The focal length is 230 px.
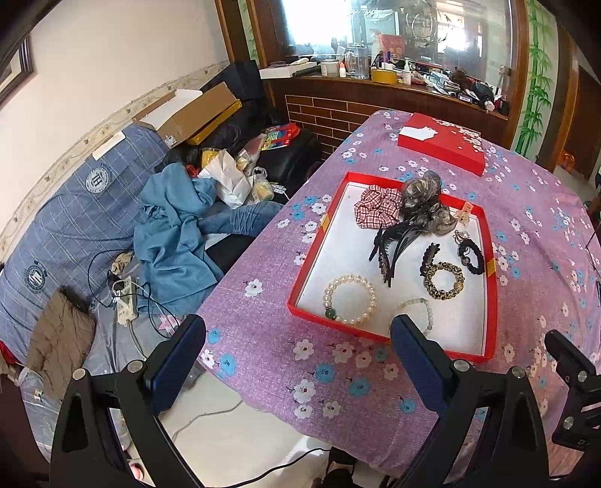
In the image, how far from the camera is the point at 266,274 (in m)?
0.317

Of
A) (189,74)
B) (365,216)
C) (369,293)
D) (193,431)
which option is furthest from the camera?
(189,74)

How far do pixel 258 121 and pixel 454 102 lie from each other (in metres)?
0.920

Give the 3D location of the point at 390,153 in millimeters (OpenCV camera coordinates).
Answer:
(218, -233, 486)

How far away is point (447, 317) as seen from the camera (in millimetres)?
241

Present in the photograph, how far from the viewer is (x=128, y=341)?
61.6cm

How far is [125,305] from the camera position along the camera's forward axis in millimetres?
666

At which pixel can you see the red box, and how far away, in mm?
(493, 285), 234 mm

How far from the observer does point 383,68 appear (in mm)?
703

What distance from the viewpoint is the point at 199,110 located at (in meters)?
0.775

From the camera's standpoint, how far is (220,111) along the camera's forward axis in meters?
0.856

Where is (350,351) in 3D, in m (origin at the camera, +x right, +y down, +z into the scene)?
(0.058, 0.114, 0.241)

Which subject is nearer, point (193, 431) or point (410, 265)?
point (410, 265)

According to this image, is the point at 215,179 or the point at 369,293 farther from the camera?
the point at 215,179

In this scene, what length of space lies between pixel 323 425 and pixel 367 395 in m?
0.058

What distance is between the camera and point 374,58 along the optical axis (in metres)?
0.700

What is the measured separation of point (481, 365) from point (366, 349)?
0.530 feet

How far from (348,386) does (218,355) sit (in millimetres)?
158
